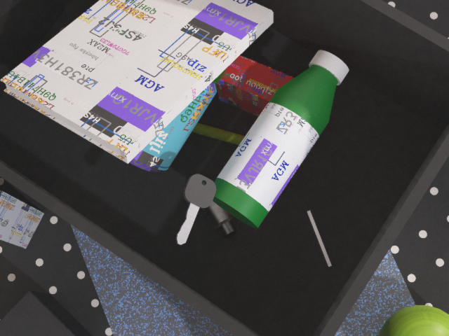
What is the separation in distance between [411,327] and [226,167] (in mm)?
195

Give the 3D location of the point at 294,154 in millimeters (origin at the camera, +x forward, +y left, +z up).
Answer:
(652, -54, 11)

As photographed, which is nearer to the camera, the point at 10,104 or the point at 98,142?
the point at 98,142

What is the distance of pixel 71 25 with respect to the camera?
654 mm

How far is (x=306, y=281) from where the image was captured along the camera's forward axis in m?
0.742

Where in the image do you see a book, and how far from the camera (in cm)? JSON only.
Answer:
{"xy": [134, 66], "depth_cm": 62.4}

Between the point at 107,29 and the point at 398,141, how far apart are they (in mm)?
284

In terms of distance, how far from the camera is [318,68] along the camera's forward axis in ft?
2.200

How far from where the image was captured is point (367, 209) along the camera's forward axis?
0.751 m

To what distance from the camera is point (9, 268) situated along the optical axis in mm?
766

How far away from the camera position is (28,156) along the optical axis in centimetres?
78.3

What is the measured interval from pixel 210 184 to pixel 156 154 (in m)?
0.060

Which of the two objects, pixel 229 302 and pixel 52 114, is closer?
pixel 52 114

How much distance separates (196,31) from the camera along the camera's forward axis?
25.45 inches

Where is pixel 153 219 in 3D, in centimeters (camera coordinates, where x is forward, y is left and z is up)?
(76.3, 6.4, -4.7)

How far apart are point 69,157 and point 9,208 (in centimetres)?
10.6

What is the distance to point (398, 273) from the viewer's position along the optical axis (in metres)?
0.741

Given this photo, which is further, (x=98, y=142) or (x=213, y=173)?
(x=213, y=173)
